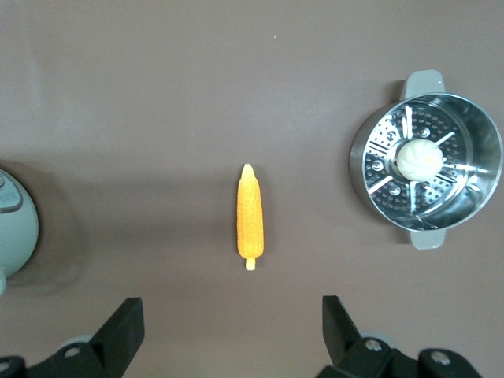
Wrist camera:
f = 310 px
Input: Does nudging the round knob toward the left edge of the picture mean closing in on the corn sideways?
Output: yes
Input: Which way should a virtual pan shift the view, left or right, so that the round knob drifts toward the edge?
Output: left
